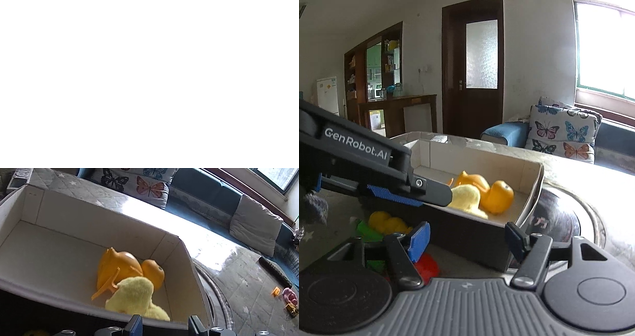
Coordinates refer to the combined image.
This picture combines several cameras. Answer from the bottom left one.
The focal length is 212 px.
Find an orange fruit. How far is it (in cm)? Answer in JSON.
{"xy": [154, 272], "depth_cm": 29.2}
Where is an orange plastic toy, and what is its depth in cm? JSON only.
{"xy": [118, 264], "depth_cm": 26.1}
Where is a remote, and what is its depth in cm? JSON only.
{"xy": [21, 178], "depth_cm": 35.7}
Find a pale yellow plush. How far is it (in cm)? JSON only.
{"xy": [136, 293], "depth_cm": 22.5}
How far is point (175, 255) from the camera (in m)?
0.358
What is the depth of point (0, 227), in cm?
20.8
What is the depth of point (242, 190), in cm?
220.7
